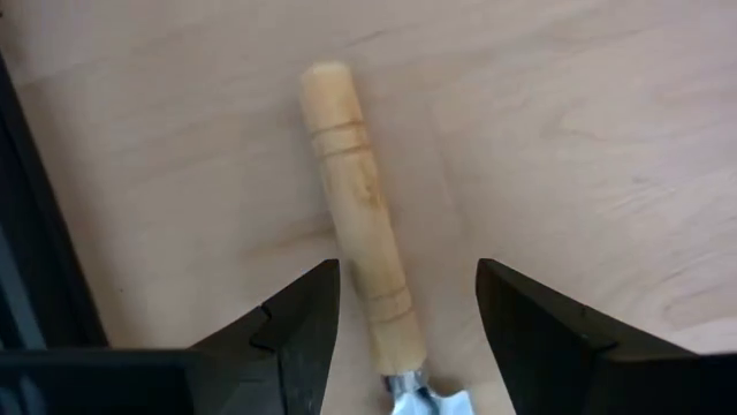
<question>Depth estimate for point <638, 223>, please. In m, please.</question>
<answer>0.121 metres</answer>
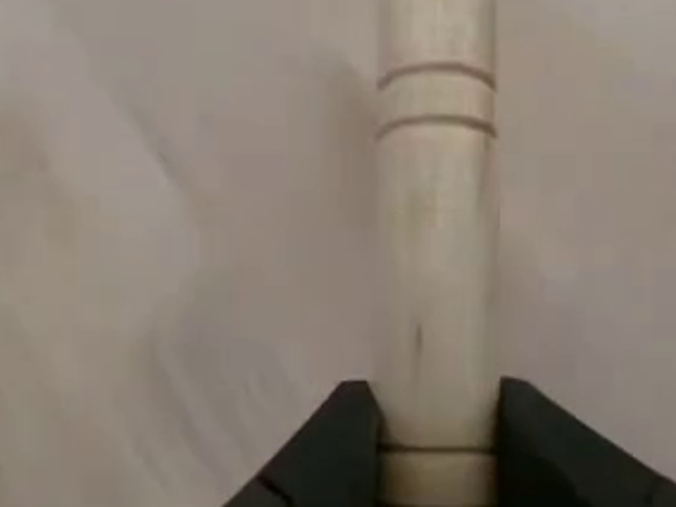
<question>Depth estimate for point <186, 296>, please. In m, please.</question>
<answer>0.166 metres</answer>
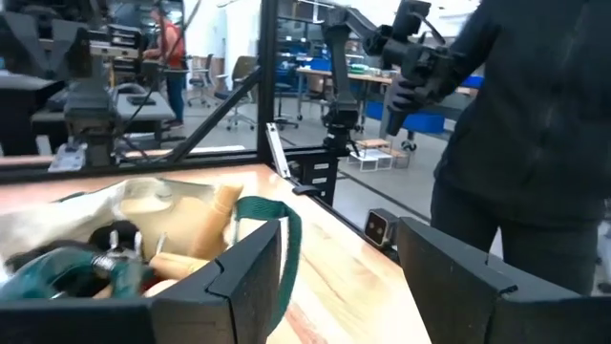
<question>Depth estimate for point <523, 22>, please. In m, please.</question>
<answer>0.552 metres</answer>
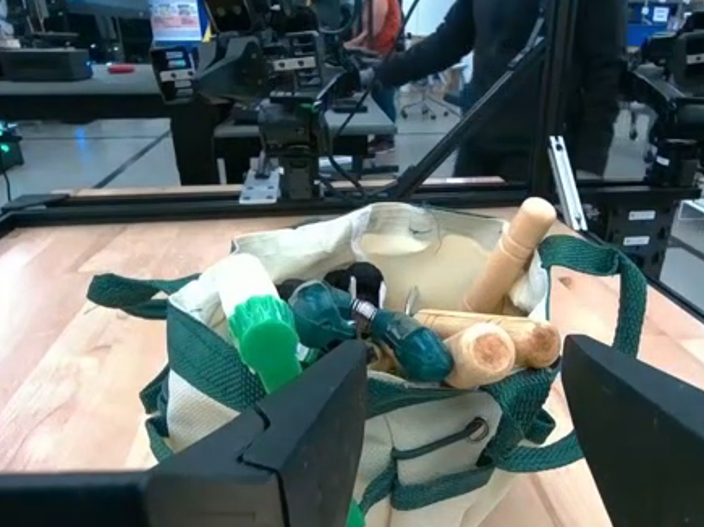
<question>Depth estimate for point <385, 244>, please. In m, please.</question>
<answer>0.297 metres</answer>
